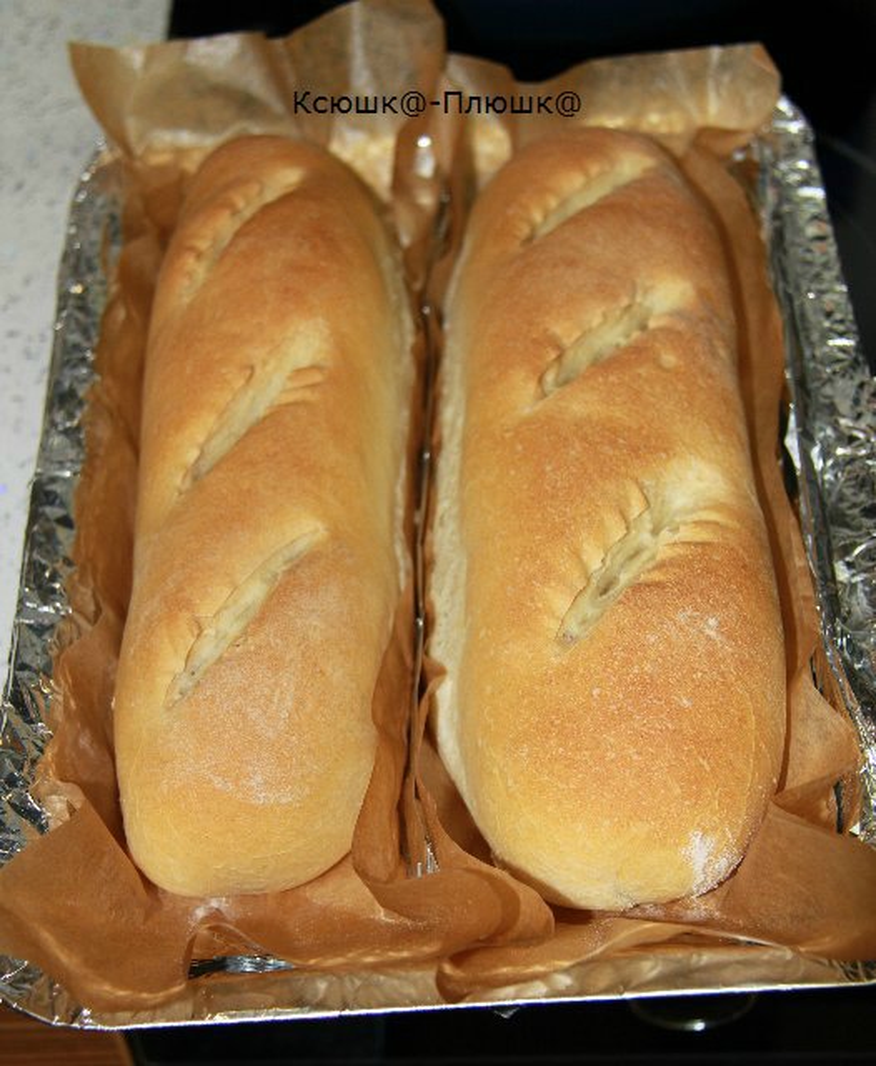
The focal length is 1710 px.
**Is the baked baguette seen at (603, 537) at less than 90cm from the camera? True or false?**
true

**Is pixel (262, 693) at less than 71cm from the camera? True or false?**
true

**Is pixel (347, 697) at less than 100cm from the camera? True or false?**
true

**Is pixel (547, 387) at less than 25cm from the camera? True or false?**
false

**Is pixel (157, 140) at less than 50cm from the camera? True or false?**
false

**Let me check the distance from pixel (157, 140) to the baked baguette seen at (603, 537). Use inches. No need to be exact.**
11in

